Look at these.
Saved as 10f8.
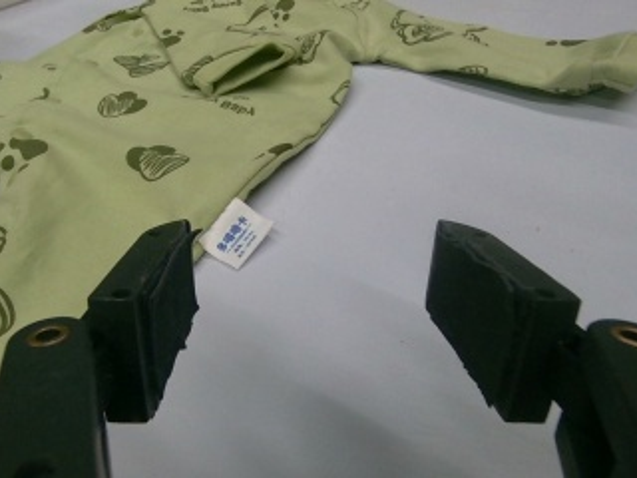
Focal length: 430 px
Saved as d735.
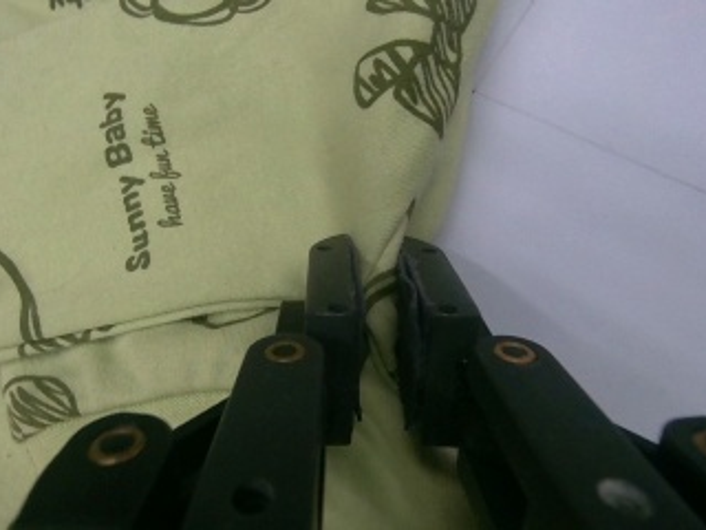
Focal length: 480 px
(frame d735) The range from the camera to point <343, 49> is 9.9cm.
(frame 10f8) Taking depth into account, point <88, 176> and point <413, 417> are 17.1cm apart.
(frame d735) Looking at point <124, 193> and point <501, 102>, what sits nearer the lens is point <124, 193>.
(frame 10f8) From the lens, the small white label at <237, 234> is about 17.1cm away.
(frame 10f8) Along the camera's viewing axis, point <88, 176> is 19.4cm out.
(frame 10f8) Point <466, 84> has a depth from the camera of 27.4cm.
